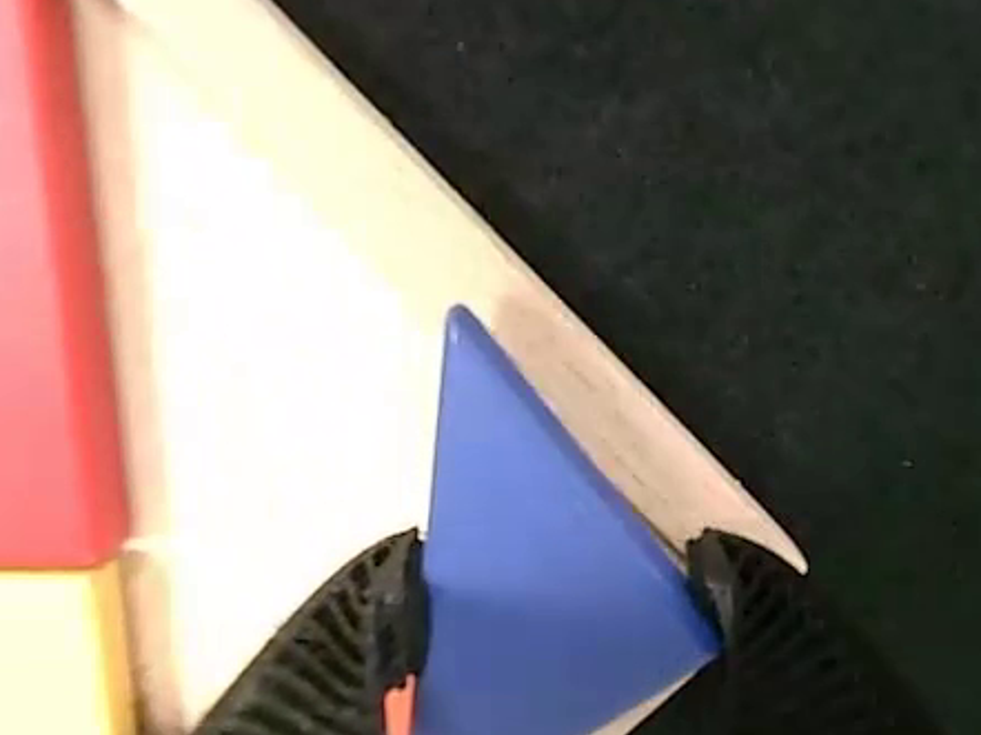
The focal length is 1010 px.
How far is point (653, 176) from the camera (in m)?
0.12
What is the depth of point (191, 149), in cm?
11.9
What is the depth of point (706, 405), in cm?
13.3
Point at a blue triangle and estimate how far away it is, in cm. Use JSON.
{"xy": [567, 618], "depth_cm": 12.3}
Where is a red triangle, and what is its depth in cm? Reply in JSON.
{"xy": [23, 480], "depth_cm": 12.1}
